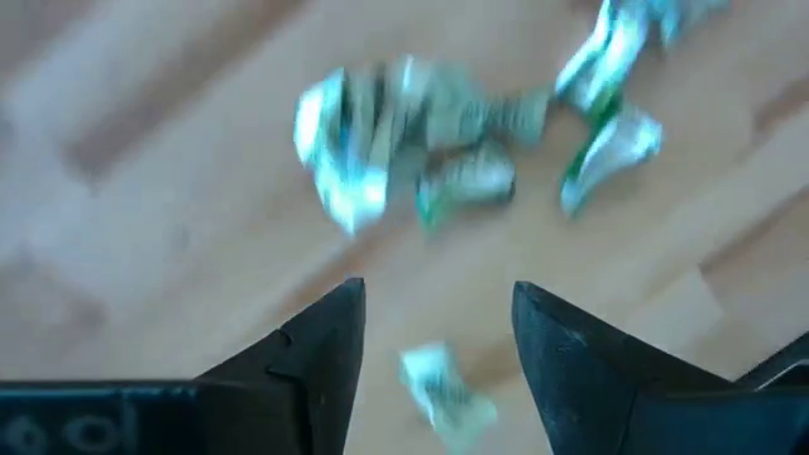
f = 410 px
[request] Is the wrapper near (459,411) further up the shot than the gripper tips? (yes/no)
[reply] No.
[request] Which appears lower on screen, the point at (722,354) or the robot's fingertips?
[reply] The point at (722,354).
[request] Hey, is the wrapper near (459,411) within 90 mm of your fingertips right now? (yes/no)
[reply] No.
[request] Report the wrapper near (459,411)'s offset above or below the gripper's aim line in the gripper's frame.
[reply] Down 115 mm.
